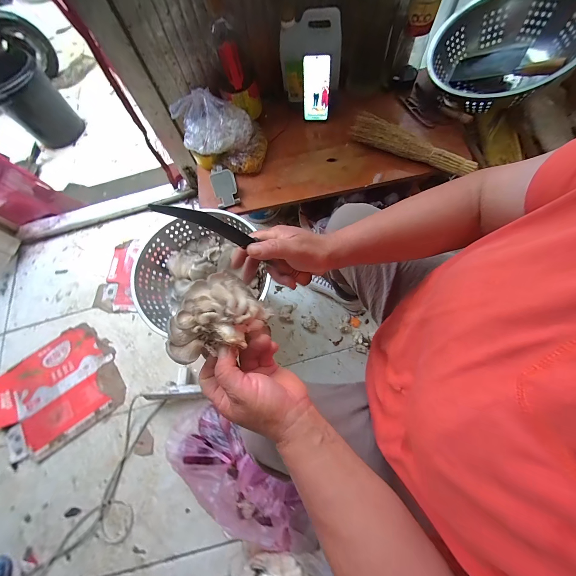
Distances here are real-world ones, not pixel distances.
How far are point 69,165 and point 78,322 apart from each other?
4.095 feet

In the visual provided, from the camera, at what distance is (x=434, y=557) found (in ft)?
0.715

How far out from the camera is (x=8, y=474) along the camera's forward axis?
2.550 feet

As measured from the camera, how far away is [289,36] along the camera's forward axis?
0.640 m

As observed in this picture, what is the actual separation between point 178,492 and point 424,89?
140.8cm

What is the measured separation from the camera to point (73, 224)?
3.487ft

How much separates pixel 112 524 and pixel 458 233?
1091 millimetres

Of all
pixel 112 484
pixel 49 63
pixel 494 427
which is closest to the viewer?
pixel 494 427

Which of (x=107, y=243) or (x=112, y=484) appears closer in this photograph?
(x=112, y=484)

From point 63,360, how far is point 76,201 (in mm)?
688

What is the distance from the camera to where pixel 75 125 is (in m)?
1.567

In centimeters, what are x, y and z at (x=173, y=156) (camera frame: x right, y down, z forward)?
(-41.4, -47.6, 91.3)

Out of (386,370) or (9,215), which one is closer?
(386,370)

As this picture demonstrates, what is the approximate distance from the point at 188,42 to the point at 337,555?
1030 millimetres

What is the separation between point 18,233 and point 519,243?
1567mm

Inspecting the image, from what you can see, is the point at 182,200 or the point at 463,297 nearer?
the point at 463,297

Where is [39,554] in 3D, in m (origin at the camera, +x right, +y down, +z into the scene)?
(-0.686, 0.737, 0.700)

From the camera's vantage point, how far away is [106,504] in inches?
28.73

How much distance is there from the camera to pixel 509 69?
721 millimetres

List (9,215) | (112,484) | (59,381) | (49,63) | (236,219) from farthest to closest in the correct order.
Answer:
(49,63) > (9,215) > (59,381) > (112,484) > (236,219)

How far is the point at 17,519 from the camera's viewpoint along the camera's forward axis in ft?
2.420

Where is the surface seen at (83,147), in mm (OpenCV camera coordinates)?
(-1298, -890, 1605)

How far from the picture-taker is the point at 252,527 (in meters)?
0.488
